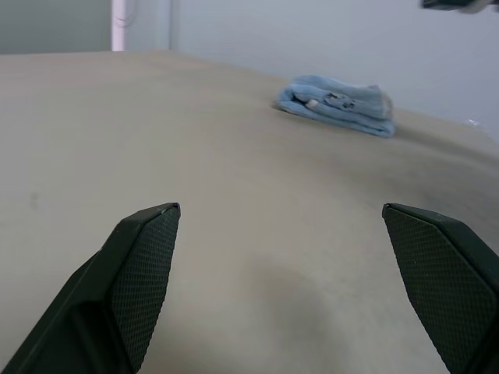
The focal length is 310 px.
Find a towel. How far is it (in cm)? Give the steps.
Position in the image: (335, 105)
Endpoints: (286, 88), (392, 115)
Span in the image = √((392 − 286)² + (115 − 88)²) = 109 px
True span ≈ 16.7 cm
Distance from the camera = focal length × true span / span in the image = 310 × 16.7 / 109 = 47.5 cm
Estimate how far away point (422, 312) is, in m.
0.08
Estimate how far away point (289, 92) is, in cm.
48.3
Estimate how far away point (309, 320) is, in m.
0.14
